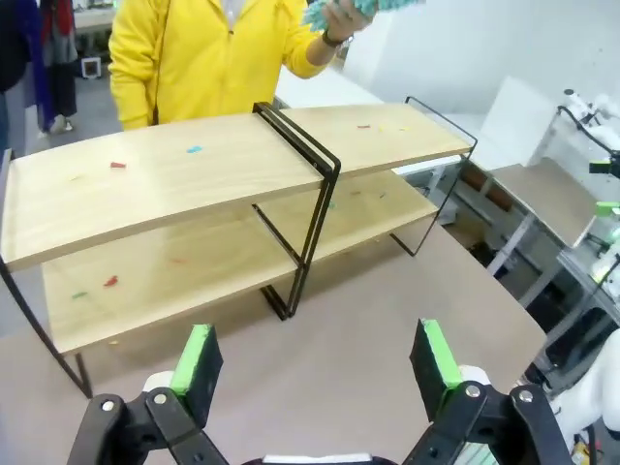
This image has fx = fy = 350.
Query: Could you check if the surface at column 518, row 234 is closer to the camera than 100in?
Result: yes
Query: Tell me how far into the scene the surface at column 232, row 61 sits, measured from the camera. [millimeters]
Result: 738mm
